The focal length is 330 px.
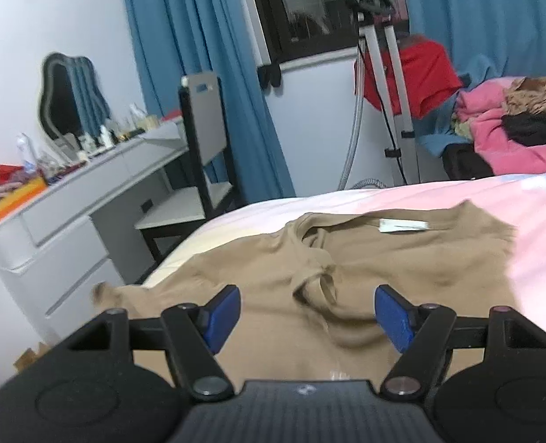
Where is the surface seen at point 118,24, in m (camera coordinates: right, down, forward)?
(-0.907, -1.098, 1.462)

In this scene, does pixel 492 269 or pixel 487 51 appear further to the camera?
pixel 487 51

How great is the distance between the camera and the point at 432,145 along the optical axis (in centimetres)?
108.5

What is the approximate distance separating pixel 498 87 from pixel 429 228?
1.00 metres

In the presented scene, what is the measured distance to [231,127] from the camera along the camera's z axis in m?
1.58

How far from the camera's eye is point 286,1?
4.658 feet

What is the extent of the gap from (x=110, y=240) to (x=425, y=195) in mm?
1434

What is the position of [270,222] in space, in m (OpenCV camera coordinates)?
(-0.004, 0.001, 0.464)

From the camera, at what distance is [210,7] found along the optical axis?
1.32m

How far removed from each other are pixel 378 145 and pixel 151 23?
1384 millimetres

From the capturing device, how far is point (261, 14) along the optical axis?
1.45 meters

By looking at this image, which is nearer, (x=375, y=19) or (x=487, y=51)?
(x=375, y=19)

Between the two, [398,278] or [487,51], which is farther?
[487,51]

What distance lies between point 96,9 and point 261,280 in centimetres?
178.8

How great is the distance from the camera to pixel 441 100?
0.94 m

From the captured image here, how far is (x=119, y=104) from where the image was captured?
1538 mm

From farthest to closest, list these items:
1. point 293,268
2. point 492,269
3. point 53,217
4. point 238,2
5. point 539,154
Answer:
point 238,2 → point 53,217 → point 539,154 → point 293,268 → point 492,269

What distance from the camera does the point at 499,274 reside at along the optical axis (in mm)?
238

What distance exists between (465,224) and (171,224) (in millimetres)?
1183

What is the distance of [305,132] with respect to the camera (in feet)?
5.15

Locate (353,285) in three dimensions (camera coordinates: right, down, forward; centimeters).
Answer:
(7.7, 6.3, 30.9)

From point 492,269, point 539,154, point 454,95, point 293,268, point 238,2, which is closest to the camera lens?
point 492,269

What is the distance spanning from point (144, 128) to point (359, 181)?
3.522ft
